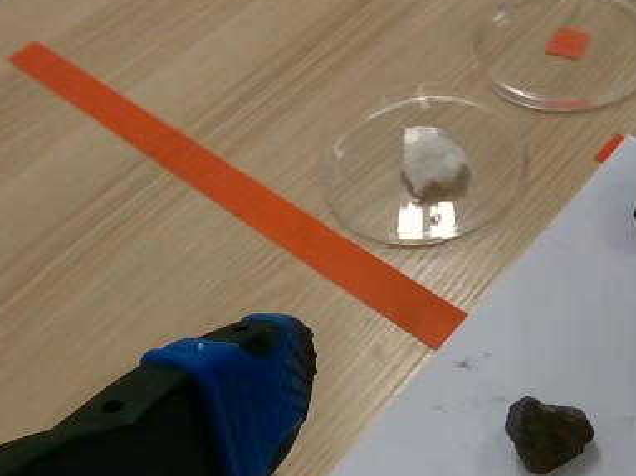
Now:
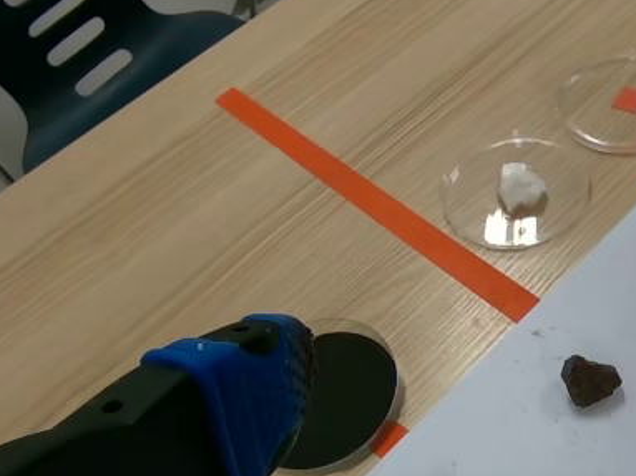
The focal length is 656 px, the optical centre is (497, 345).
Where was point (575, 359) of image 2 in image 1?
[525, 404]
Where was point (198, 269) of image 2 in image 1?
out of view
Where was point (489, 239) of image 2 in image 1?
[391, 232]
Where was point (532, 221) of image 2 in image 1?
[448, 206]
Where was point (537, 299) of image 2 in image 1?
[463, 314]
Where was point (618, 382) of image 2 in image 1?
[589, 434]
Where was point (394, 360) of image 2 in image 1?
hidden
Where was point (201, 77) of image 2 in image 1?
out of view
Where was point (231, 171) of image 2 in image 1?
[27, 153]
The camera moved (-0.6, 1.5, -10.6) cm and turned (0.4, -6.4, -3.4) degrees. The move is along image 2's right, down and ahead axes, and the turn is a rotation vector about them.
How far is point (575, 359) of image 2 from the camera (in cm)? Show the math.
Same point in image 1: (525, 404)
Lens distortion: small
Without the rotation = (525, 404) rotated by (-0.4, 6.4, 3.4) degrees = (595, 413)
Shift in y = 413 - 359 = 54 px
Pixels from centre = 413 - 345 = 68 px
Depth = (focal length × move down - pixels from centre × move ahead) / shift = (656 × 1.5 - 68 × (-10.6)) / 54 = (984 - (-720.8)) / 54 = 1704.8 / 54 = 31.6 cm
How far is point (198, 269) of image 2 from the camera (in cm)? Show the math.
Same point in image 1: out of view, so can't triangulate
Depth by eye ≈ 41.0 cm
